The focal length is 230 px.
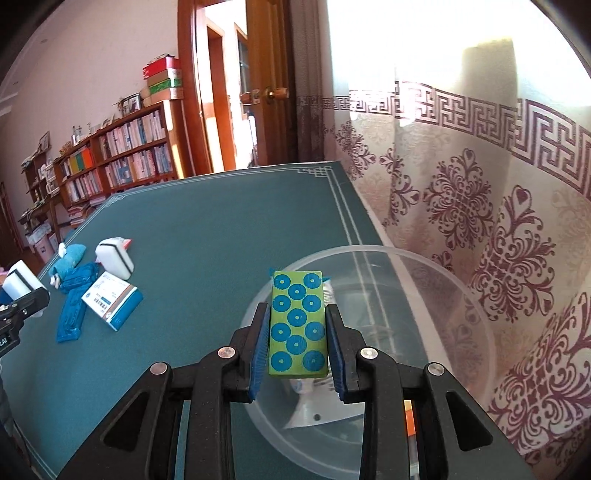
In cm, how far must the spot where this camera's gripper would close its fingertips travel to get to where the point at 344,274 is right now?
13.0

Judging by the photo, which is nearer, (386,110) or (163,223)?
(386,110)

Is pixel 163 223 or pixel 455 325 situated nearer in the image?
pixel 455 325

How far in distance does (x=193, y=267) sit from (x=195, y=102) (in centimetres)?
153.0

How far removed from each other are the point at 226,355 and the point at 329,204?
0.357m

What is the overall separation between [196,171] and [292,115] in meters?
0.938

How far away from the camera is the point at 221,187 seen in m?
0.501

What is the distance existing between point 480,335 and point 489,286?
47mm

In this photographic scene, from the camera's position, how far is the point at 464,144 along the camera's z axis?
20.6 centimetres

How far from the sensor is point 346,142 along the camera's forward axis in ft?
2.211

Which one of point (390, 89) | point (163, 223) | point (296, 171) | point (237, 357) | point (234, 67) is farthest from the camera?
point (234, 67)

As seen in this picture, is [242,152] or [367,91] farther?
[242,152]

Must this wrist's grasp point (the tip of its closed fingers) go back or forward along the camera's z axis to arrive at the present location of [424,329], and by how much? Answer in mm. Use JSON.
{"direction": "forward", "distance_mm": 64}

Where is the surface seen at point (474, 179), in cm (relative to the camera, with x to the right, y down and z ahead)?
(22.6, -8.9, 21.1)

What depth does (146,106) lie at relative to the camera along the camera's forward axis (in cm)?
110.2

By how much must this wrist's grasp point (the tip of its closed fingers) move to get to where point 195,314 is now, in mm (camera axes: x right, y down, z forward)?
(-113, 35, 100)

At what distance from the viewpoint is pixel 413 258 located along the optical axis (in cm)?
22.8

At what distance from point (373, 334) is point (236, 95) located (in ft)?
10.474

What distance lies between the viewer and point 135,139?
121.4cm

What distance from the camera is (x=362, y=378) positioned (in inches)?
2.78

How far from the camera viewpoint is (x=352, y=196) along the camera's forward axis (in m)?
0.419

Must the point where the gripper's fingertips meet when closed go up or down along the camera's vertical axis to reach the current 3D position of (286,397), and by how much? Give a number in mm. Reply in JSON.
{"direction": "down", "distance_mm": 81}

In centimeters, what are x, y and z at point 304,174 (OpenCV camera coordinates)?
(2.1, -18.2, 52.5)

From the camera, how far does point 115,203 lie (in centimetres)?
54.0

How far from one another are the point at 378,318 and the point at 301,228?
185 millimetres

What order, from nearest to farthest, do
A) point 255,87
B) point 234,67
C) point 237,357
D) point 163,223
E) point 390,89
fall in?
point 237,357 < point 390,89 < point 163,223 < point 255,87 < point 234,67

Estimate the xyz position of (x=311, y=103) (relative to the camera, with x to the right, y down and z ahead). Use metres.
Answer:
(0.071, -0.668, 0.879)
